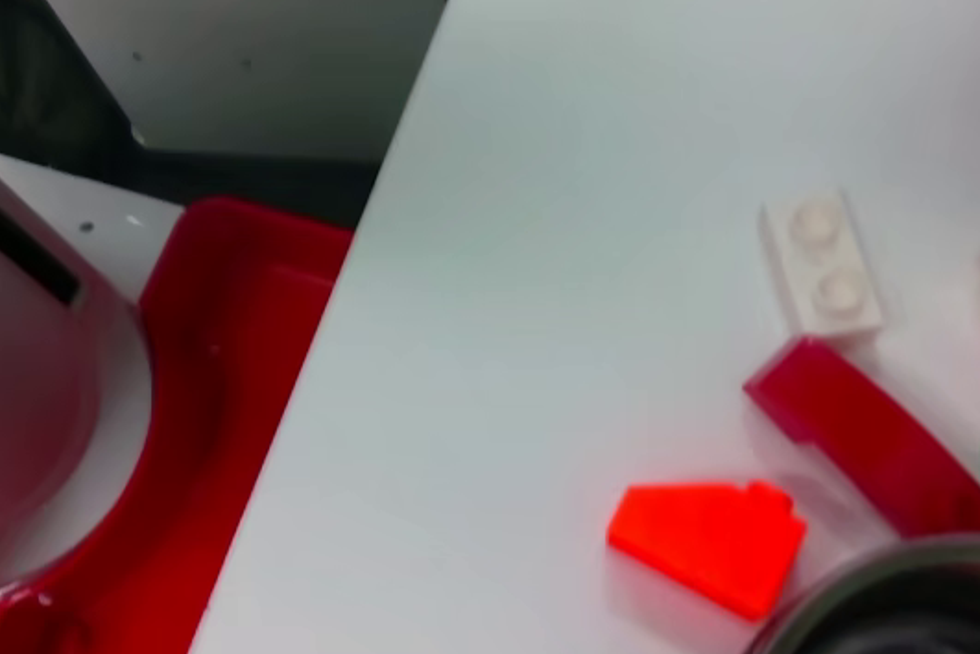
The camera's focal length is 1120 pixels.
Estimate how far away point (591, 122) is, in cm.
25.6
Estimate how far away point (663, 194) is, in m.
0.247
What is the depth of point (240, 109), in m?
1.005
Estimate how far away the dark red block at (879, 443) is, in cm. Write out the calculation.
True size ≈ 1.6 cm
Endpoints: (850, 477), (907, 412)
Size in the image = √((907 - 850)² + (477 - 412)²) = 86 px
Depth = focal length · true size / size in the image = 1120 · 1.6 / 86 = 20.8 cm
